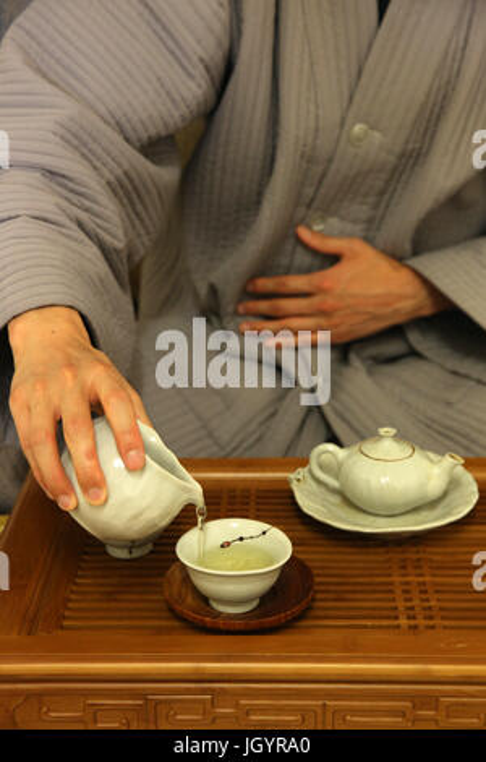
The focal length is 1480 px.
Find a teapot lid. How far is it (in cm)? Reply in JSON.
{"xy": [386, 446], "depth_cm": 129.2}
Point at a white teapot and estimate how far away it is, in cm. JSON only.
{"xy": [383, 472], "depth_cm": 127.1}
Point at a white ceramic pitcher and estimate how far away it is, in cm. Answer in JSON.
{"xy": [133, 493], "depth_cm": 116.4}
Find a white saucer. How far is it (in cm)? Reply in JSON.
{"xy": [384, 524], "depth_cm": 127.2}
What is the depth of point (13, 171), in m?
1.41
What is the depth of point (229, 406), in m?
1.64
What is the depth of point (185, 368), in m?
1.65
